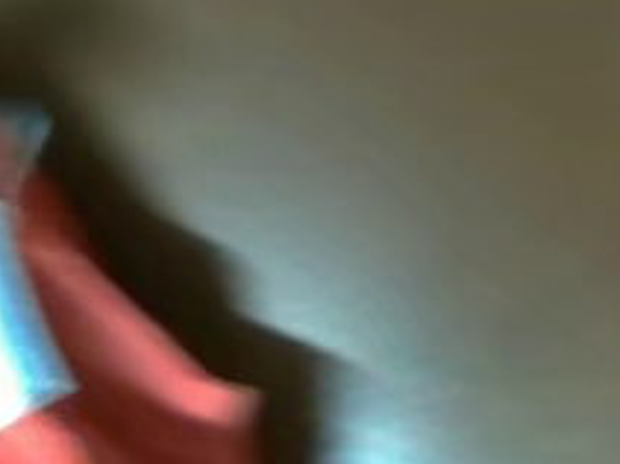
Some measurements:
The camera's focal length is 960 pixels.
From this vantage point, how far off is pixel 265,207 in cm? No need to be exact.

21 cm

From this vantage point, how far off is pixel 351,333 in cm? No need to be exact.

22 cm

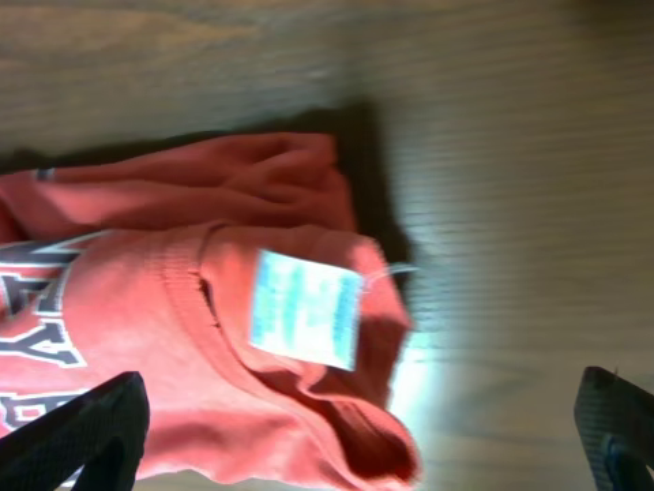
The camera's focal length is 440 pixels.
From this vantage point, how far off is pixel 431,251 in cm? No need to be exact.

20 cm

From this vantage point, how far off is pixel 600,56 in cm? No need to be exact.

16 cm

